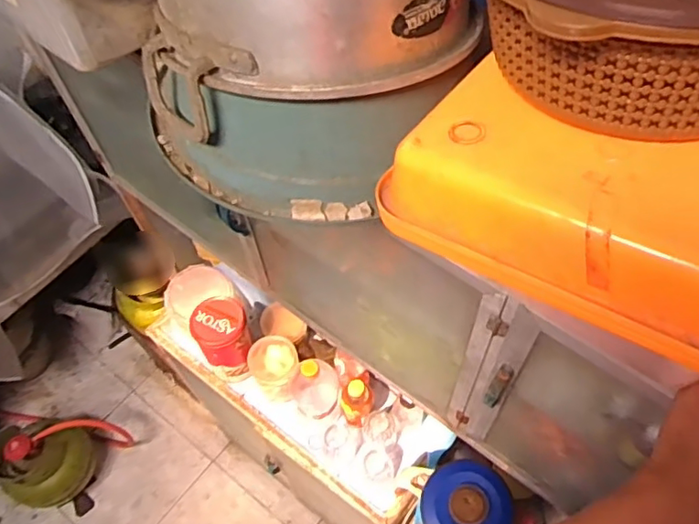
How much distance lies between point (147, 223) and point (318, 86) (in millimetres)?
796

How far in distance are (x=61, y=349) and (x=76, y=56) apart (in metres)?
2.115

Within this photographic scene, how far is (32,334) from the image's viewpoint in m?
2.238

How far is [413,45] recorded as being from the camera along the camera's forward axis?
1.294 ft

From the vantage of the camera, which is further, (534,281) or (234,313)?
(234,313)

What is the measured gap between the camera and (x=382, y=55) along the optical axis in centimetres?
38.9

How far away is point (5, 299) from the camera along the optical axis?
1.680 metres

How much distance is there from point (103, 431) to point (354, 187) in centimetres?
184.5

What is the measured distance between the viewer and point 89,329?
7.660 ft

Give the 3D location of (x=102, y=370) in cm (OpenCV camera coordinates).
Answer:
(-89.6, 39.5, 218.9)

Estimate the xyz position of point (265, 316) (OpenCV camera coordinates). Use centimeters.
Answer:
(-17.0, 11.2, 121.8)

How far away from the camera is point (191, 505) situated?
192.3 cm

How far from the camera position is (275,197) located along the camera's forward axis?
45.0 cm

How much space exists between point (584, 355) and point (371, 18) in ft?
0.924

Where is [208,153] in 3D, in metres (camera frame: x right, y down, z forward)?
(-0.108, -0.084, 0.459)

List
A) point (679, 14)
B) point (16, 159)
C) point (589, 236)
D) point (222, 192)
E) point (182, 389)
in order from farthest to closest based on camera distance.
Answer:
point (182, 389) → point (16, 159) → point (222, 192) → point (589, 236) → point (679, 14)

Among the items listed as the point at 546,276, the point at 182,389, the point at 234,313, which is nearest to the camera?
the point at 546,276

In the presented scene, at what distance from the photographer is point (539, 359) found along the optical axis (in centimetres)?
47.9

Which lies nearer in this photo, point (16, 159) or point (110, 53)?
point (110, 53)

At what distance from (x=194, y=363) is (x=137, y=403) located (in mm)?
1011

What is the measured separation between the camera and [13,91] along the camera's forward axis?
1505 millimetres

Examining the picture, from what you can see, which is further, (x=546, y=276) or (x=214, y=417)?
(x=214, y=417)

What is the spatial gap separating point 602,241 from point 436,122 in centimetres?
13.1
